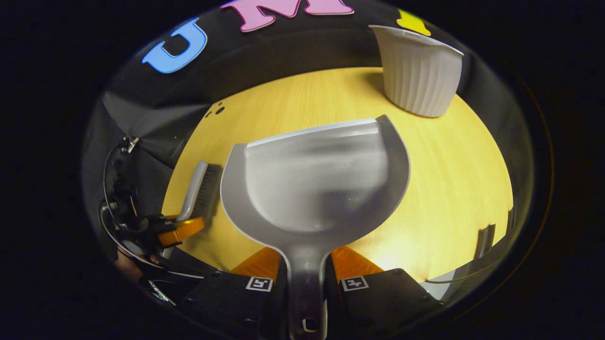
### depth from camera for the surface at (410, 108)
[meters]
0.210 m

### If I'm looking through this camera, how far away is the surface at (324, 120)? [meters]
0.281 m

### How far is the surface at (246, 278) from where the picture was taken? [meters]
0.066 m

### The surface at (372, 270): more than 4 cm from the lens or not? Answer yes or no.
Yes

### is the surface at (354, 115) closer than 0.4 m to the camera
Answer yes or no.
Yes

